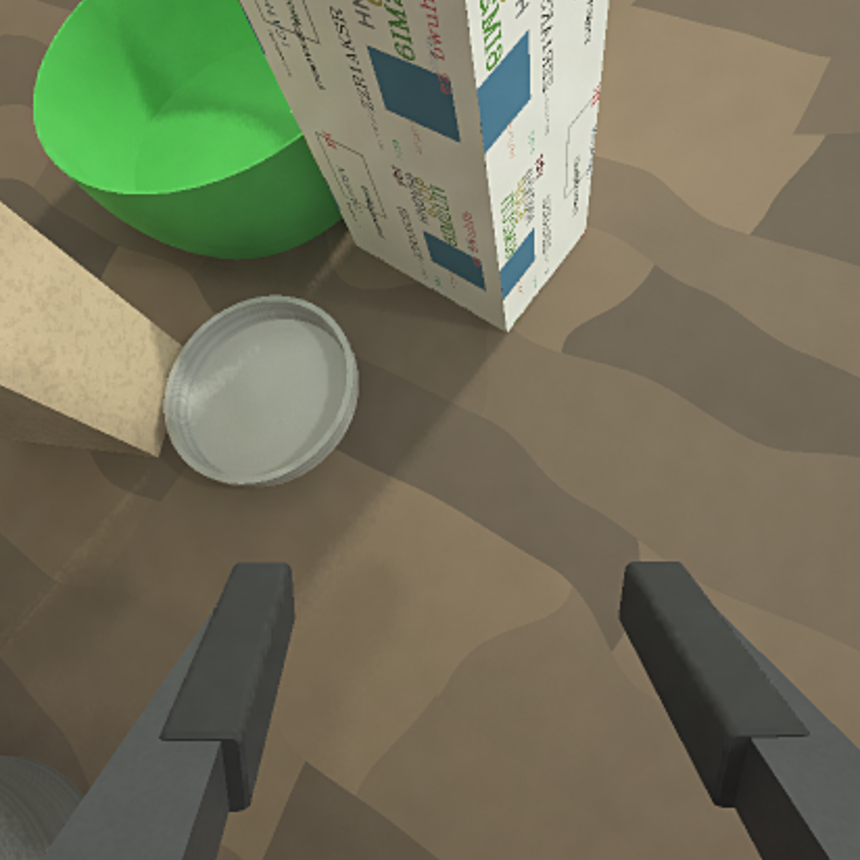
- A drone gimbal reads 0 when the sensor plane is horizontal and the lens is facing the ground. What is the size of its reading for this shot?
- 21°
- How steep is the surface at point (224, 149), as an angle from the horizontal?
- 0°
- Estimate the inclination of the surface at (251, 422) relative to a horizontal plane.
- 0°
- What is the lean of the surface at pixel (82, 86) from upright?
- 5°
